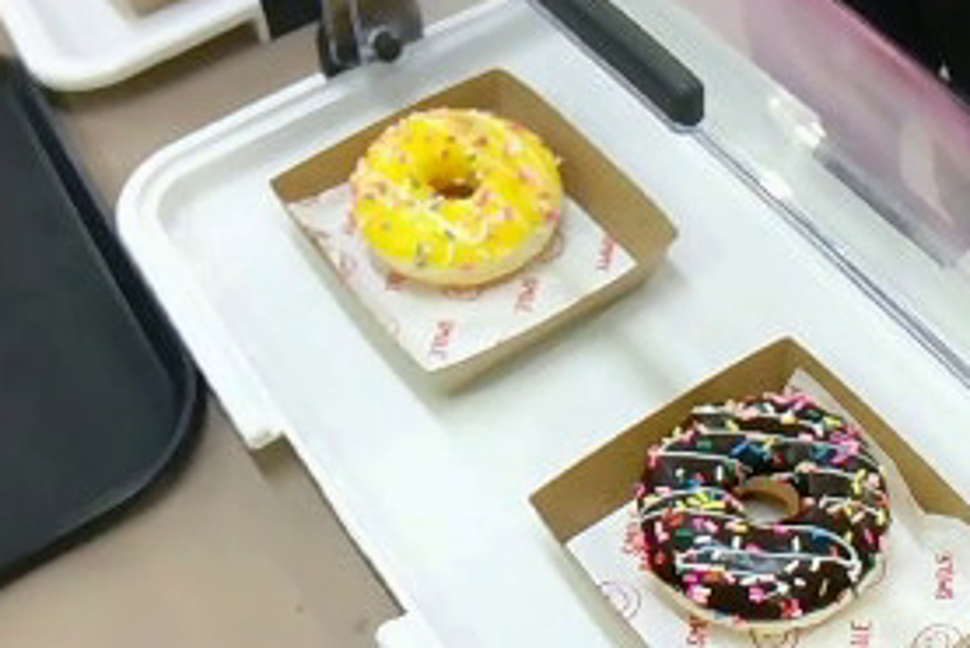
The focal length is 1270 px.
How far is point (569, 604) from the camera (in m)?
0.46
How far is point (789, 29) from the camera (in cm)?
40.1
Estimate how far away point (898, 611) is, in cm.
43.9
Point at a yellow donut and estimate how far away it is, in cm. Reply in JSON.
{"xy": [456, 194], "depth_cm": 55.5}
